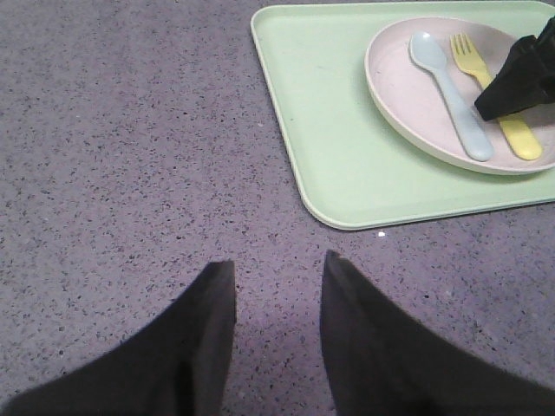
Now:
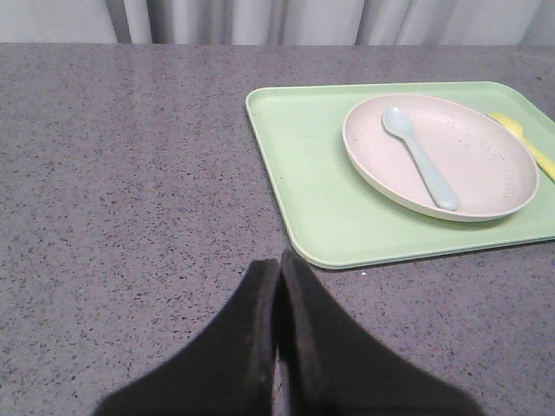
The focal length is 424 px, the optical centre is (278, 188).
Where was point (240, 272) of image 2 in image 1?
[244, 232]
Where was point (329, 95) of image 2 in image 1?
[348, 16]
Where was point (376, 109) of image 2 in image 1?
[403, 35]
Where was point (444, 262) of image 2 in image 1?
[471, 220]
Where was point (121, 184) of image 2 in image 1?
[109, 125]
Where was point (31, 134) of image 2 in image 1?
[3, 63]
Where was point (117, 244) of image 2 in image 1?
[105, 198]
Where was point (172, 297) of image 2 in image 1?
[168, 260]
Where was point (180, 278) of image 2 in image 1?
[177, 238]
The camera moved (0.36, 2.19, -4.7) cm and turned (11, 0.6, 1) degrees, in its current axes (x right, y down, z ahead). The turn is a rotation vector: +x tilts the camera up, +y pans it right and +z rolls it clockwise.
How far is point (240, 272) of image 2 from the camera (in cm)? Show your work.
In image 1: (244, 232)
Lens distortion: small
Without the rotation = (244, 232) rotated by (-11, -0.6, -1) degrees = (240, 318)
Disparity in y = 318 − 272 = 46 px
Pixels from centre = 318 − 188 = 130 px
Depth = (focal length × move down − pixels from centre × move ahead) / disparity = (424 × 2.19 − 130 × (-4.7)) / 46 = (928.56 − (-611)) / 46 = 1539.56 / 46 = 33.5 cm
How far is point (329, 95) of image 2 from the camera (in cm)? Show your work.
In image 1: (348, 16)
Lens distortion: small
Without the rotation = (348, 16) rotated by (-11, -0.6, -1) degrees = (338, 104)
Disparity in x = 338 − 329 = 9 px, too small to triangulate
Depth ≈ 54.1 cm
